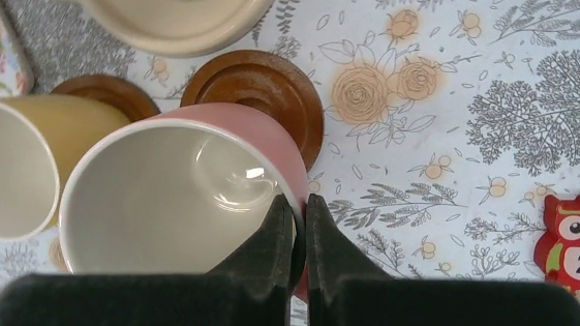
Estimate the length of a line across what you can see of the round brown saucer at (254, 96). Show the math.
Real span ≈ 9.8 cm
Opposite edges: (202, 67), (323, 128)
Span in the image = √((323 − 202)² + (128 − 67)²) = 136 px
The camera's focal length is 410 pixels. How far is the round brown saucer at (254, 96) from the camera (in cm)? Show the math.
Depth = focal length × real span ÷ span in the image = 410 × 9.8 ÷ 136 = 29.5 cm
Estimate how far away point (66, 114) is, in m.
0.24
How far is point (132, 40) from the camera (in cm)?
29.1
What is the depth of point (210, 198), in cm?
20.6
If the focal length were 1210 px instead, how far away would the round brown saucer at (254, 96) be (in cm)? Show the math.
Depth = focal length × real span ÷ span in the image = 1210 × 9.8 ÷ 136 = 87.2 cm
